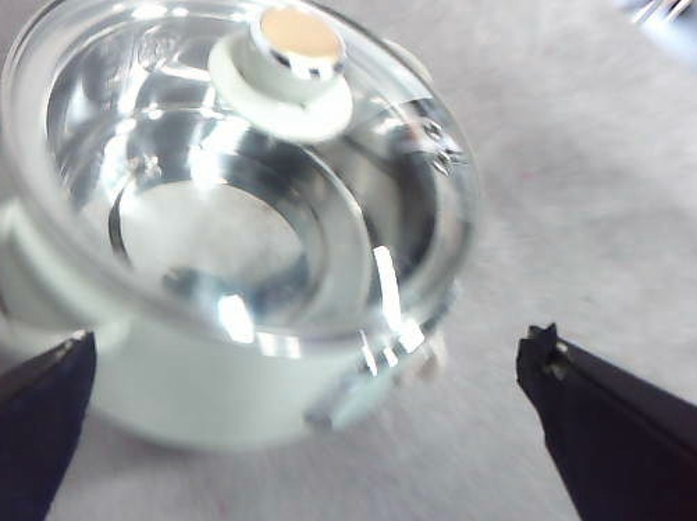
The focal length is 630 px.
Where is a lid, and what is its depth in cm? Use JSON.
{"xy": [231, 154], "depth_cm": 42.8}
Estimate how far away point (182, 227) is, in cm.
39.9
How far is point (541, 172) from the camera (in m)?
0.620
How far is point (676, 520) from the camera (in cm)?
7.3
